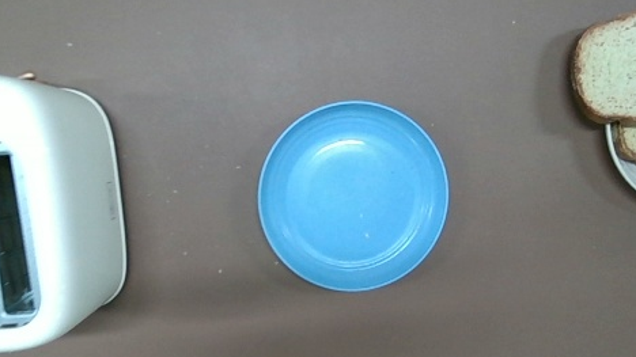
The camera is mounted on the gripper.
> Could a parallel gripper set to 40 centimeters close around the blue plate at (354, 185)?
yes
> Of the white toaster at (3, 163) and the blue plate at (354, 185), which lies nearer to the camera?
the white toaster
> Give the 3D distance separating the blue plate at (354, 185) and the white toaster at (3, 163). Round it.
33 centimeters
